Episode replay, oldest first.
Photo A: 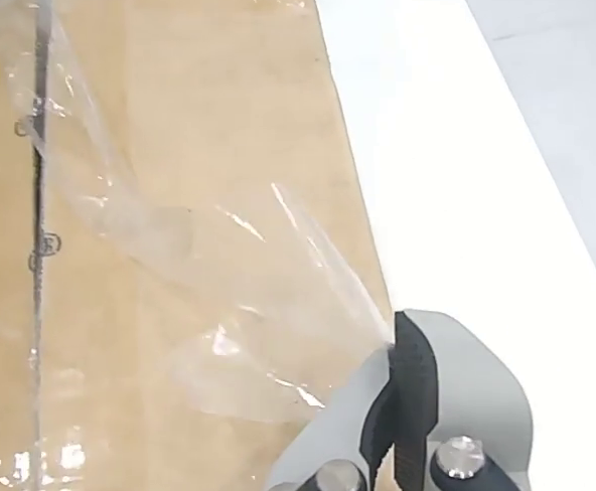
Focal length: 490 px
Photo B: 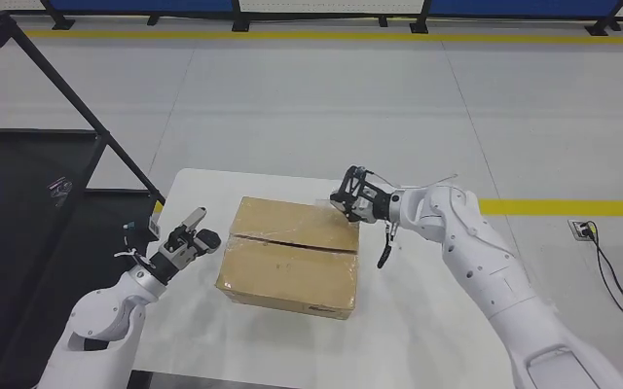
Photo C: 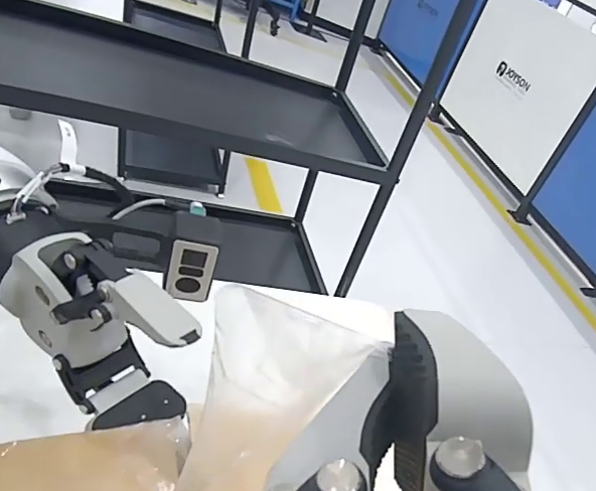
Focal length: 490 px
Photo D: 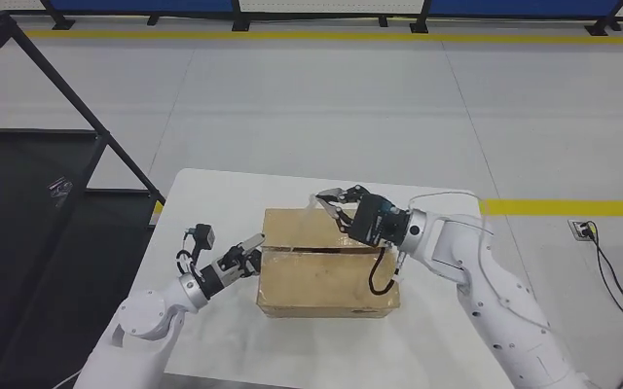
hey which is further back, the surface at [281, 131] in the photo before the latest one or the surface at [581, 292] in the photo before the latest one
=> surface at [581, 292] in the photo before the latest one
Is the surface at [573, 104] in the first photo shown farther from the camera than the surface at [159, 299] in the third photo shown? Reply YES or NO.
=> YES
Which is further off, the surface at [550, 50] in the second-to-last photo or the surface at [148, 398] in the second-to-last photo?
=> surface at [550, 50] in the second-to-last photo
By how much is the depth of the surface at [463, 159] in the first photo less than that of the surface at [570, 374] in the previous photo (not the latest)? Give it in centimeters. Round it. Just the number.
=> 134
